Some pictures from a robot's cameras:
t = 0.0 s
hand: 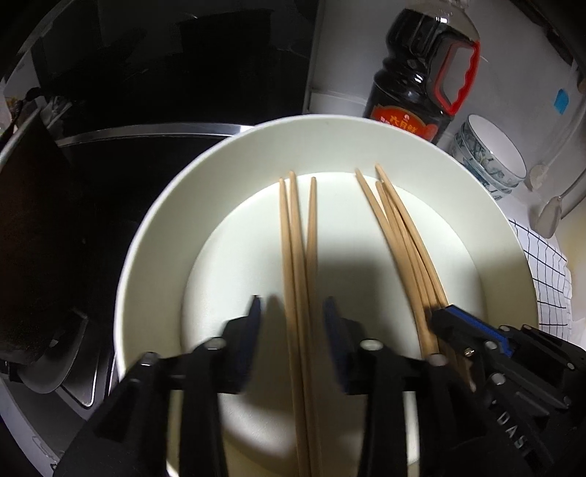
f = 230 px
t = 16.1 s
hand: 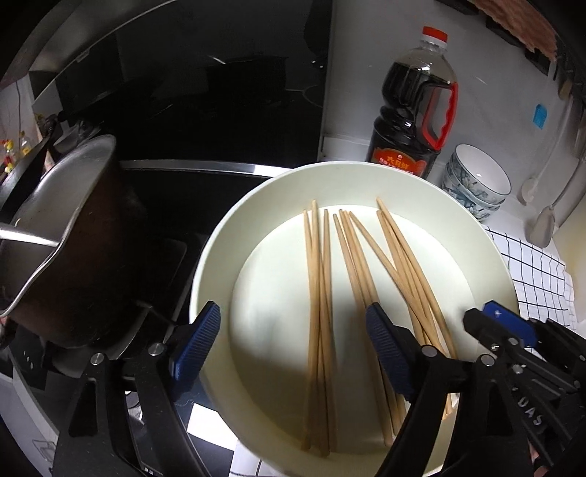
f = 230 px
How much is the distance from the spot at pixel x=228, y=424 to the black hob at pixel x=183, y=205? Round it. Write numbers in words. twenty-nine centimetres
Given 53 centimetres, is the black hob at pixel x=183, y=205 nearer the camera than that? yes
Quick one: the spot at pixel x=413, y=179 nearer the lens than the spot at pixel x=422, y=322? no
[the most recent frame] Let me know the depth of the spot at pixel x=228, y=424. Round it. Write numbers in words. nine centimetres
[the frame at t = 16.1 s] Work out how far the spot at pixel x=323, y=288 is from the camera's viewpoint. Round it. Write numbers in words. twenty centimetres
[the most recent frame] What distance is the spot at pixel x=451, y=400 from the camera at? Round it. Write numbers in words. thirteen centimetres
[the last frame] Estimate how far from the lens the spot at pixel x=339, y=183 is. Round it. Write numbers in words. twenty-four centimetres
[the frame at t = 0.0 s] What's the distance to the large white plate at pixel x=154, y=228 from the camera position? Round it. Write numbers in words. ten centimetres
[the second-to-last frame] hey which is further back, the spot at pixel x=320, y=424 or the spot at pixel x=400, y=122 the spot at pixel x=400, y=122
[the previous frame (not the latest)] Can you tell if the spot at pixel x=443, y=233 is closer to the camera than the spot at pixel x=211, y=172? no
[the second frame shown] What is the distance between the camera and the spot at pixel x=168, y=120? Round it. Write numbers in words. twenty-nine centimetres
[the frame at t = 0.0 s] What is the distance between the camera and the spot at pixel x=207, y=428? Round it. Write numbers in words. four centimetres
